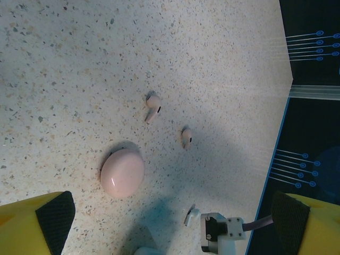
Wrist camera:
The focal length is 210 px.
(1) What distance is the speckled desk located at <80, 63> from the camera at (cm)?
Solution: 17.0
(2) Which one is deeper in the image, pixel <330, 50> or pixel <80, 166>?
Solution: pixel <330, 50>
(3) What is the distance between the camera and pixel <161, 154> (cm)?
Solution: 26.6
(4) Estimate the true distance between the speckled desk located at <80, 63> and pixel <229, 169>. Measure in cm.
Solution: 37.1
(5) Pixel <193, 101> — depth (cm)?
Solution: 30.4
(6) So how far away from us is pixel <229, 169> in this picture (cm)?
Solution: 44.6
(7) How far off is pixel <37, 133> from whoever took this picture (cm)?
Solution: 15.4
